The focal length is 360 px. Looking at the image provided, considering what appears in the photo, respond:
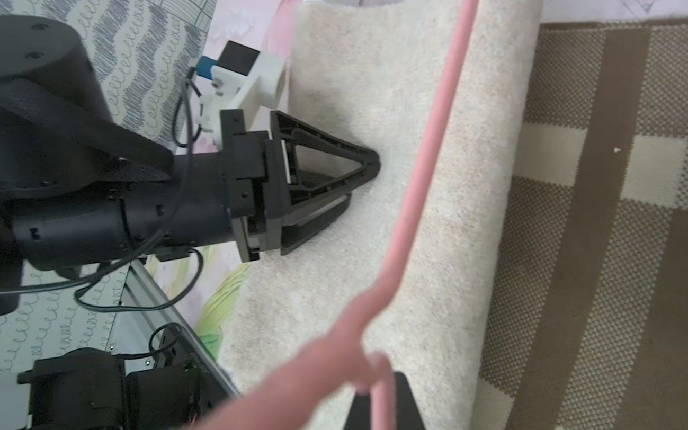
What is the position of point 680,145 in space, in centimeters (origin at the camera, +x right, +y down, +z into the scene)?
(16.5, -3.2, 15.7)

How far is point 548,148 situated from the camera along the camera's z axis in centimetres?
19.8

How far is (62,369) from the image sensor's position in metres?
0.356

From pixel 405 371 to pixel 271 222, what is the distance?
98 mm

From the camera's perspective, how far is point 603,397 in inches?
6.63

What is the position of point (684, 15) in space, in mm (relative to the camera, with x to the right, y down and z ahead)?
(178, -97, 163)

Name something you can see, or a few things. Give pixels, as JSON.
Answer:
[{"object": "thin pink hanger", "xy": [448, 101]}]

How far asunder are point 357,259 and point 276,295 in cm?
7.3

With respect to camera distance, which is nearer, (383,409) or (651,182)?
(383,409)

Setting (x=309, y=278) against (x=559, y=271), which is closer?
(x=559, y=271)

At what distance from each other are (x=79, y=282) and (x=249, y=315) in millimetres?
109

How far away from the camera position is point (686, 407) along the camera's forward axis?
0.145 m

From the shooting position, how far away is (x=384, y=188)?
24.1cm

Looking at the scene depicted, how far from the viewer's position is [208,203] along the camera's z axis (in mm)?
214

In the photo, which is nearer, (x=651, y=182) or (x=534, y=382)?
(x=651, y=182)

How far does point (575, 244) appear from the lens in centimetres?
18.2

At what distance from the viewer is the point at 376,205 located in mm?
243

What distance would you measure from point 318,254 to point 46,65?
0.178 m
